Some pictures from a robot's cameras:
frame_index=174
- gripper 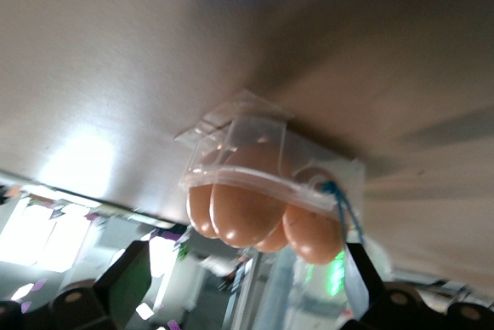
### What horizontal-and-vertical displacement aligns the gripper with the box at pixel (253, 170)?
0.1cm right; 3.8cm up.

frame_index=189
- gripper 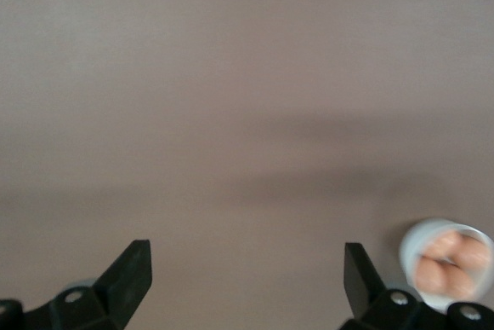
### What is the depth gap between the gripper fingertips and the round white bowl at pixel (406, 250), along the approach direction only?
About 26.4cm.

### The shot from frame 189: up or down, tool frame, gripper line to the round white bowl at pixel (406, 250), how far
13.7cm down.

